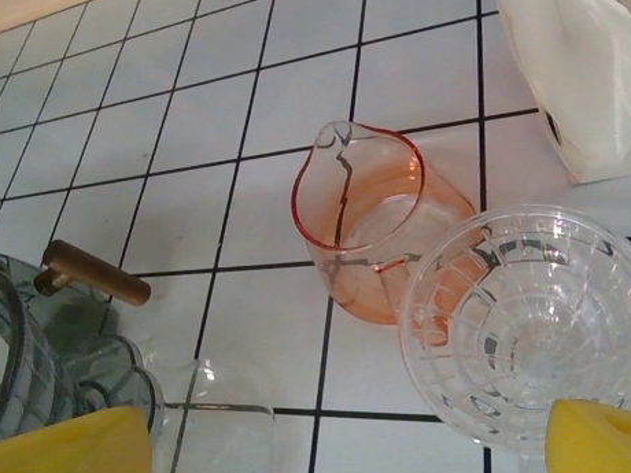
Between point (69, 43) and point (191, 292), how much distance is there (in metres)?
0.445

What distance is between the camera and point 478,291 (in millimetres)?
261

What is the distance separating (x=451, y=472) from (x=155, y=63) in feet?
1.605

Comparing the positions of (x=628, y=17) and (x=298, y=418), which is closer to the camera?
(x=628, y=17)

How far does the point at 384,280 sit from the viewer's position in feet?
0.932

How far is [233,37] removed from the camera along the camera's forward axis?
537mm

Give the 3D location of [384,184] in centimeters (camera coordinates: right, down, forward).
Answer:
(4.7, -3.5, 36.5)

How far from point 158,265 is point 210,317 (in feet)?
0.254

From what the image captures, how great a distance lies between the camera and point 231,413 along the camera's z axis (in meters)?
0.354

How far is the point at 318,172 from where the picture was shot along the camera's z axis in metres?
0.320

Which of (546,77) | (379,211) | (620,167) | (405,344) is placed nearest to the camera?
(405,344)

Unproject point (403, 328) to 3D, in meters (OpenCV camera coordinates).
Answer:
(0.040, 0.041, 0.241)

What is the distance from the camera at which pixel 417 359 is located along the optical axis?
0.238 m

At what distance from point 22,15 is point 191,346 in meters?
0.611

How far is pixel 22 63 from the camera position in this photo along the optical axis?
0.712m

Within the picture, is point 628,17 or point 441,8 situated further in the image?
point 441,8

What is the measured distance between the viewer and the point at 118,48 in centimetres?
62.4
